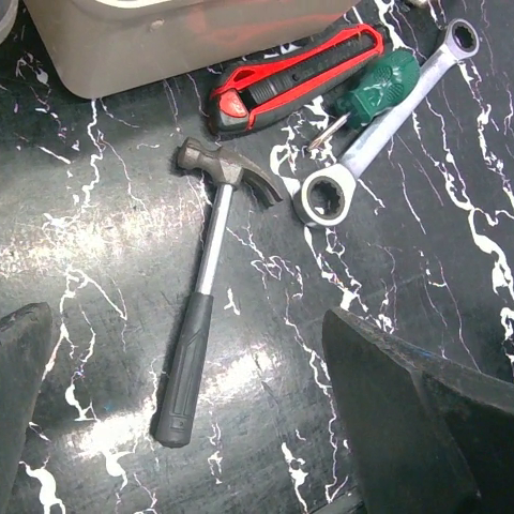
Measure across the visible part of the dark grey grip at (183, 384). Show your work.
Actual size: about 8.0 cm
Endpoints: (170, 447), (202, 294)
Apparent size = sqrt((202 - 170)^2 + (447 - 294)^2) = 156 px
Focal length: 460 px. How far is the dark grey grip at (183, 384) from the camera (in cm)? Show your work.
Depth = focal length * actual size / apparent size = 460 * 8.0 / 156 = 23.6 cm
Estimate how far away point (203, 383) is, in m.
0.257
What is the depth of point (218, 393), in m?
0.259
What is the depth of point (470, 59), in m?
0.372
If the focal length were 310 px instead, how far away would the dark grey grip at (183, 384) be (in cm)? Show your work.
Depth = focal length * actual size / apparent size = 310 * 8.0 / 156 = 15.9 cm
